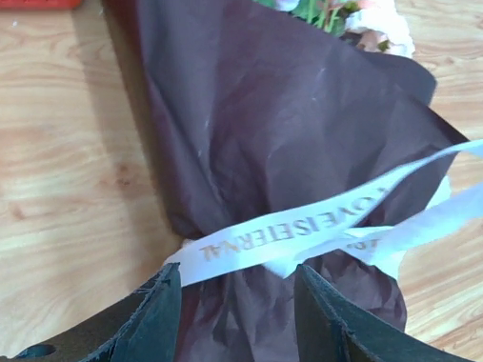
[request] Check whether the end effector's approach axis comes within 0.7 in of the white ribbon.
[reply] No.
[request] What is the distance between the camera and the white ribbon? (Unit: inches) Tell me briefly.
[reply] The scene depth at the white ribbon is 7.5 in.
